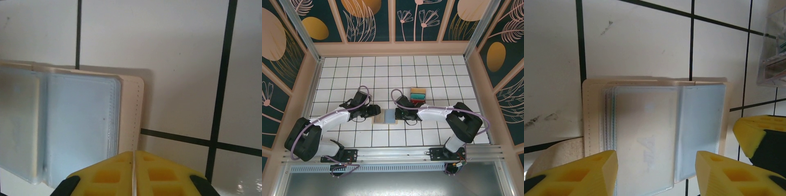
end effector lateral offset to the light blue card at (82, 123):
left: 0.04 metres
